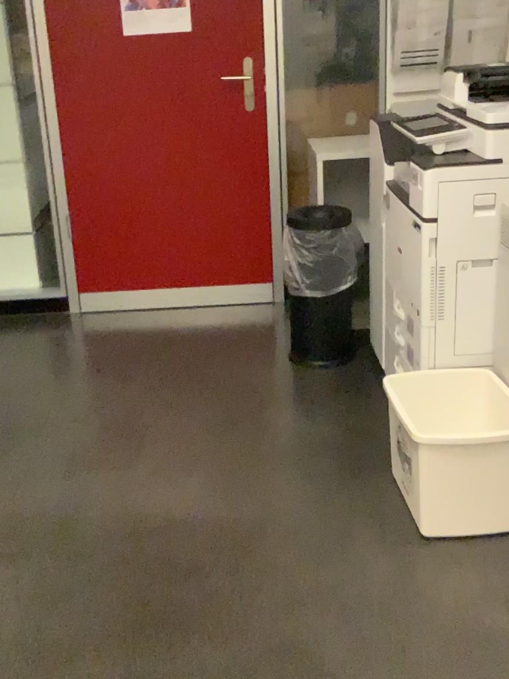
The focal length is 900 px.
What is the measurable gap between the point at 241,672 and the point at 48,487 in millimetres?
1016

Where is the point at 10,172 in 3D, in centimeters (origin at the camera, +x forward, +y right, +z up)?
(415, -115, 79)

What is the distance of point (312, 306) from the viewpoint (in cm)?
355

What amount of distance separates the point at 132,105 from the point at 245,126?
51cm

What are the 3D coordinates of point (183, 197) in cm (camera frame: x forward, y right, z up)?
(410, -33, 65)

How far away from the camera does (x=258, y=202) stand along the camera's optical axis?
4.10 m

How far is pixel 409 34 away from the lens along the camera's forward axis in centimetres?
375

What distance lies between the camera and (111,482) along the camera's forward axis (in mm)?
2784

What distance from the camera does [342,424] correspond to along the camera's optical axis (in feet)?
10.1

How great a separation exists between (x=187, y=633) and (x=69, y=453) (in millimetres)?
1004

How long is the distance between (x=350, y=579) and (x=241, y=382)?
49.8 inches

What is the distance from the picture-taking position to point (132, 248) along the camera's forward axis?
4.19m

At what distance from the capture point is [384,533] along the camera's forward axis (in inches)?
97.4

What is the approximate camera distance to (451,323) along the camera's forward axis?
274 cm

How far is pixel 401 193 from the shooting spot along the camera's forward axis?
2.70 m

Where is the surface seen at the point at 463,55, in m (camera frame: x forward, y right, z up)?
(3.80, 0.89, 1.21)
